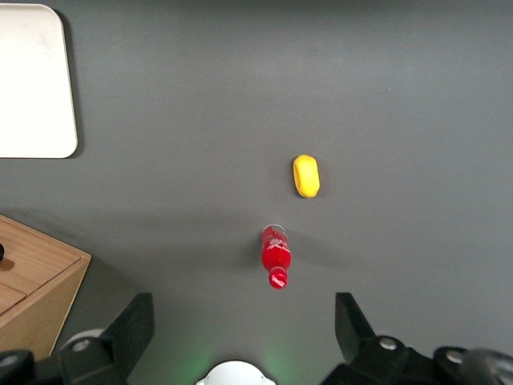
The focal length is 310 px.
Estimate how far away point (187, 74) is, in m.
0.571
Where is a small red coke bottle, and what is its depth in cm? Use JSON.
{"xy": [276, 258], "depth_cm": 50.6}
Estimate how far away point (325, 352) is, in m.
0.712
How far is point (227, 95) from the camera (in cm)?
58.1
